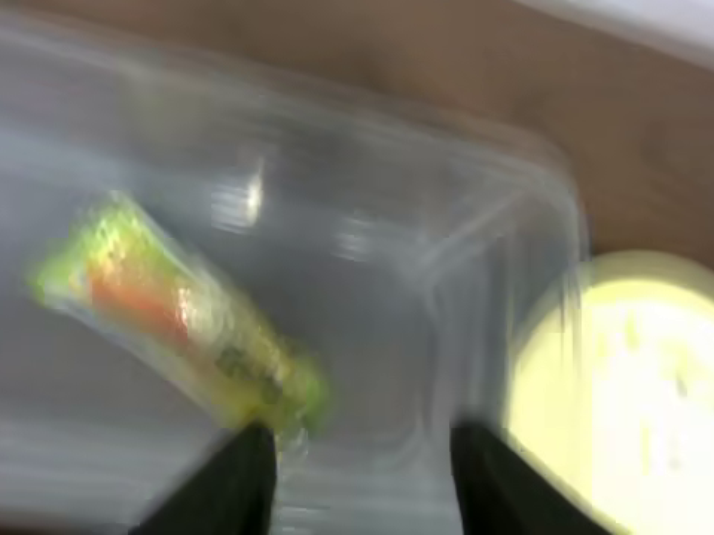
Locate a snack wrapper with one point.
(176,327)
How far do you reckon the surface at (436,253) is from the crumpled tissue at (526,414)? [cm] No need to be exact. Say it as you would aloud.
no crumpled tissue visible
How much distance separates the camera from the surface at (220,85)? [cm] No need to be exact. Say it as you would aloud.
twenty-seven centimetres
